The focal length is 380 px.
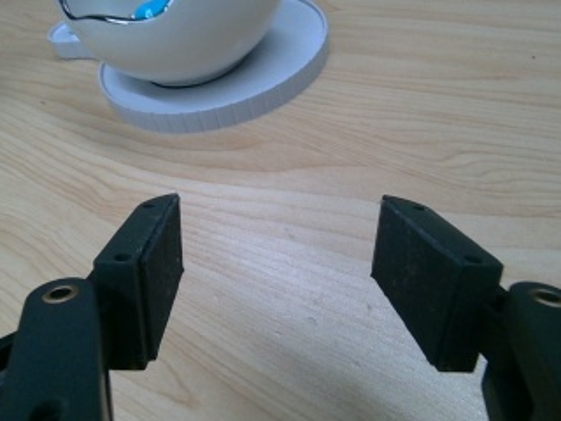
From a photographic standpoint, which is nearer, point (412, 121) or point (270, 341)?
point (270, 341)

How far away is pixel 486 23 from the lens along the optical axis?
0.265 m

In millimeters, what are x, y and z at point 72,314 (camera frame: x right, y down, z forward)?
(-33, 17, 58)

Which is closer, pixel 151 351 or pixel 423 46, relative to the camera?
pixel 151 351

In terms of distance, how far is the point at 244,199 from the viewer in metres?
0.194

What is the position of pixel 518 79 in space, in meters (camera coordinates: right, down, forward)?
(0.133, -0.074, 0.225)

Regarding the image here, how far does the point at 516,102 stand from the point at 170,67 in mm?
188

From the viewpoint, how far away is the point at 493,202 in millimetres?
176

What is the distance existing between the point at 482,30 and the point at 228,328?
250 millimetres

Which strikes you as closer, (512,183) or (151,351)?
(151,351)

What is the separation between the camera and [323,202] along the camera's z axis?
0.187 metres

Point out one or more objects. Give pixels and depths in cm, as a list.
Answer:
- white bowl [176, 34]: 18.7 cm

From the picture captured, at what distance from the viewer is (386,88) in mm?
235

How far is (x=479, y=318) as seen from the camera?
0.075 meters

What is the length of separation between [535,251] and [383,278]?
0.315 feet

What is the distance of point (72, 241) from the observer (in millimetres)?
190

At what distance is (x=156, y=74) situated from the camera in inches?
8.44

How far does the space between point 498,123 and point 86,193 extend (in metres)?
0.227
